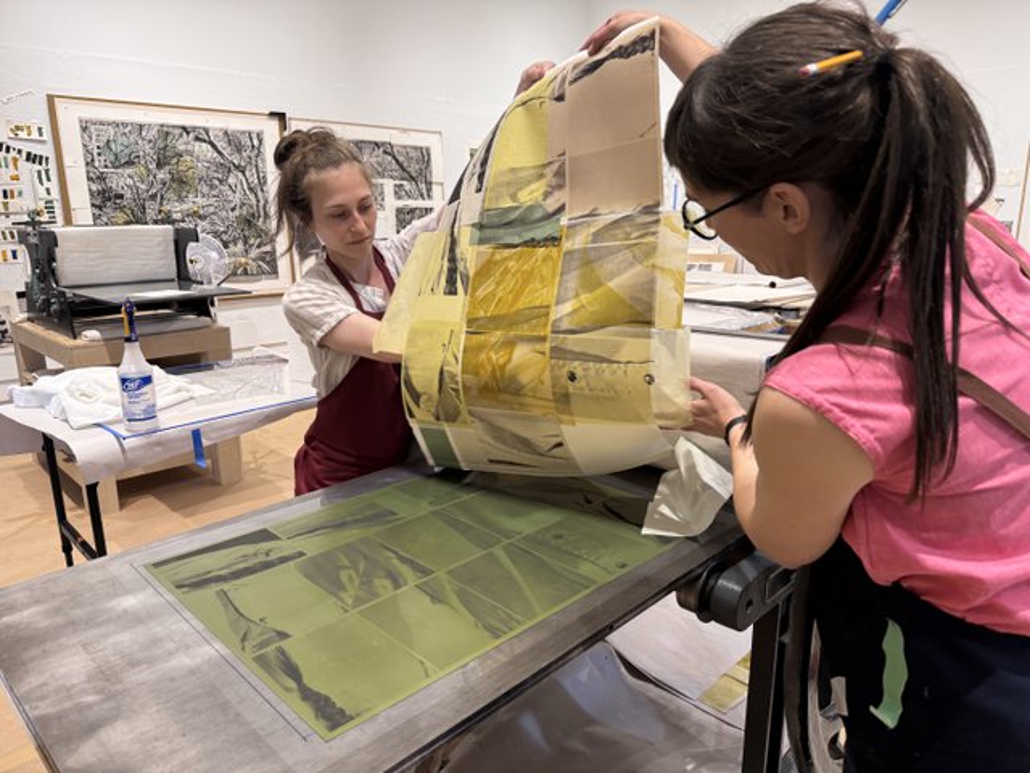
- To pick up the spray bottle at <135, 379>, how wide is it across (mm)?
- Around 81 mm across.
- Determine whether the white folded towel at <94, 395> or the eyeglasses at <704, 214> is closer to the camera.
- The eyeglasses is nearer.
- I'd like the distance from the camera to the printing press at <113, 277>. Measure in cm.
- Looks like 331.2 cm.
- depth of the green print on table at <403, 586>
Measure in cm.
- About 136.7 cm.
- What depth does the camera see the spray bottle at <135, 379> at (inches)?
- The spray bottle at <135, 379> sits about 84.5 in away.
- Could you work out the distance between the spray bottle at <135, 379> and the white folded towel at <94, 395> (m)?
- 0.251 m or so.
